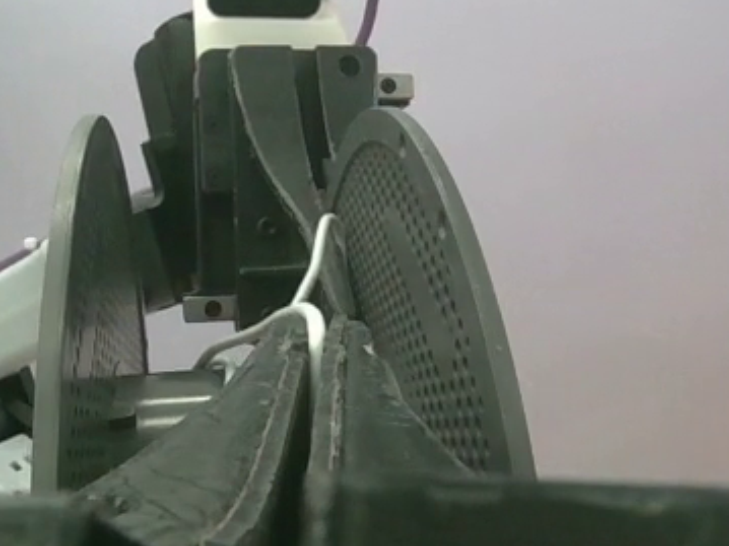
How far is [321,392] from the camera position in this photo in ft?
0.361

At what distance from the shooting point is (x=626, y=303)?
808 mm

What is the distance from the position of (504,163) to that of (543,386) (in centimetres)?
20.8

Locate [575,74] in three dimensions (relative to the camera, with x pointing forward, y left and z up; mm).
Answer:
(775, -188, 178)

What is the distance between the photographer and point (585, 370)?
2.666ft

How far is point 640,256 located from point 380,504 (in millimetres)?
810

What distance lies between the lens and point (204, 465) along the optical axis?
85 millimetres

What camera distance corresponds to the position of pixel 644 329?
813mm

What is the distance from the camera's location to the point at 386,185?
0.723 feet

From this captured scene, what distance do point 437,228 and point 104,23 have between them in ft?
2.003

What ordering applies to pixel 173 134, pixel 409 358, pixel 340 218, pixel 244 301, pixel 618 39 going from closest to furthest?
1. pixel 409 358
2. pixel 340 218
3. pixel 244 301
4. pixel 173 134
5. pixel 618 39

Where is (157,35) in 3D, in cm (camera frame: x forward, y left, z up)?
(37.8, 9.1, 10.5)

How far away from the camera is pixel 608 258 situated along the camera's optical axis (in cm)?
80.1

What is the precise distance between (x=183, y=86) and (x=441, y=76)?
1.400ft

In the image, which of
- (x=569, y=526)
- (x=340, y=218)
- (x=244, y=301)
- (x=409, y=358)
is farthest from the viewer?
(x=244, y=301)

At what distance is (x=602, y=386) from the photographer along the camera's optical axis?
81.6 centimetres

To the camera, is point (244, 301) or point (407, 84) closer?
point (244, 301)

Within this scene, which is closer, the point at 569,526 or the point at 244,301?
the point at 569,526

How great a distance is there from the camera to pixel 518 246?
2.596 feet

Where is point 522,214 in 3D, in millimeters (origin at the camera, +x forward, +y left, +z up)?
(787, -142, 53)

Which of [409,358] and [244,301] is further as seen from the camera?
[244,301]

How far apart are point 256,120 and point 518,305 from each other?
55.3 centimetres

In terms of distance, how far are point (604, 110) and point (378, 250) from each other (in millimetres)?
614
